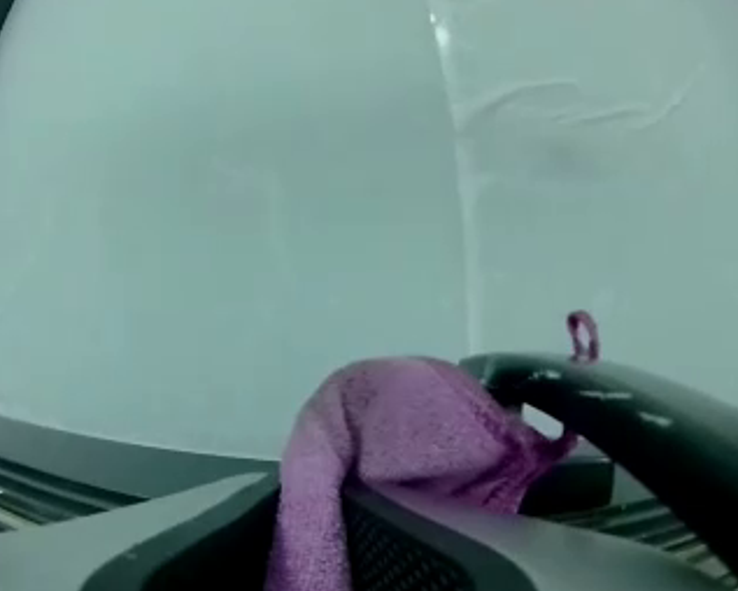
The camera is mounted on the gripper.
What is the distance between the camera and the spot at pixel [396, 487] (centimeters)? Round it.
10 centimeters.

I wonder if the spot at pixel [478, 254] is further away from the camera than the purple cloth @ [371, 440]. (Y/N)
Y.

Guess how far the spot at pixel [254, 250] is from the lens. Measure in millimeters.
171 millimeters.

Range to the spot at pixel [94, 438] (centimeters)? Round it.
16 centimeters.

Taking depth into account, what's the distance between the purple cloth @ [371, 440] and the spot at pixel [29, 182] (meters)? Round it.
0.27 meters.

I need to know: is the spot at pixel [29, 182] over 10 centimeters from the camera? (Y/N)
Y.

